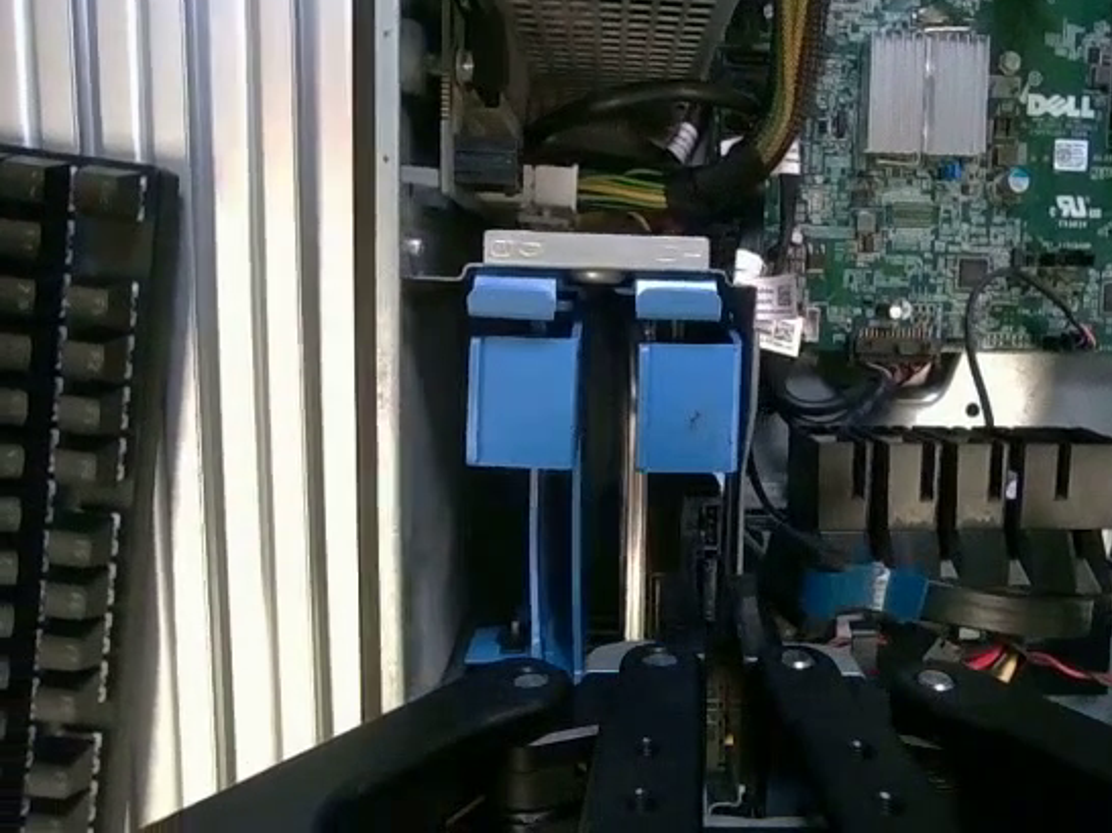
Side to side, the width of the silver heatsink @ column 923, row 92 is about 4.5cm.
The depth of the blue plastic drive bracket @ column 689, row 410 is 16.2cm.
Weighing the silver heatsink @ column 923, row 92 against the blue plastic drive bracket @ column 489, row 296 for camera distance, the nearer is the blue plastic drive bracket.
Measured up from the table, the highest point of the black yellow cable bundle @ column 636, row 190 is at 9.6cm.
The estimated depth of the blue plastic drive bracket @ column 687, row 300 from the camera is 15.6cm.
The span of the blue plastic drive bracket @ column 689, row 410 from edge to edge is 2.0cm.
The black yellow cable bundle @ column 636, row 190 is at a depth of 22.4cm.
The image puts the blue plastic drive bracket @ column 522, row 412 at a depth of 16.1cm.
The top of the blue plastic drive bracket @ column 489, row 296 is 16.3cm above the table.
